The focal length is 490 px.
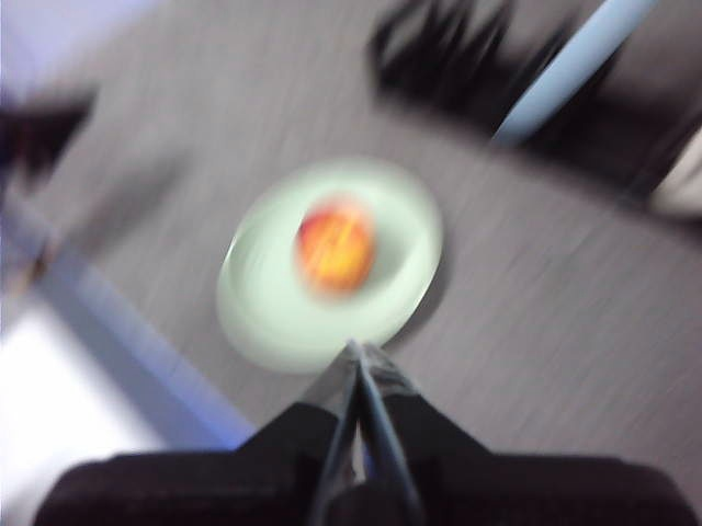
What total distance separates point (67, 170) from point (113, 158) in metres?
0.060

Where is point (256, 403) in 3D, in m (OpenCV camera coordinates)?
(-0.085, 0.117, 0.407)

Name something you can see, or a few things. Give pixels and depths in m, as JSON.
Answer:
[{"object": "apple", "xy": [335, 247], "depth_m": 0.401}, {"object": "green plate", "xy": [262, 318], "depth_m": 0.452}]

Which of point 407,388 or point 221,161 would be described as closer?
point 407,388

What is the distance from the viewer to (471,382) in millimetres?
388

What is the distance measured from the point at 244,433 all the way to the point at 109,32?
2.356ft

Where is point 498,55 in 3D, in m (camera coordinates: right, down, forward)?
(0.162, -0.241, 0.579)

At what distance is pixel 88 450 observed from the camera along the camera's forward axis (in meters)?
0.405

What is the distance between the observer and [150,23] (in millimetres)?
792

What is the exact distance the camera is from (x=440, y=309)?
430 mm

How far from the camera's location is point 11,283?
529mm

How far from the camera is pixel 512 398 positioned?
1.235 feet

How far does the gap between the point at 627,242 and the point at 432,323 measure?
0.186m

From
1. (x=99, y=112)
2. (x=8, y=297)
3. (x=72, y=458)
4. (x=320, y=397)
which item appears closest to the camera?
(x=320, y=397)

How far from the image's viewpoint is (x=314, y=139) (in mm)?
582

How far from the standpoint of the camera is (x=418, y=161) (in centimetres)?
53.3

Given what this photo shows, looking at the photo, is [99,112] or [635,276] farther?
[99,112]

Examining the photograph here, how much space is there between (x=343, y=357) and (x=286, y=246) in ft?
1.259
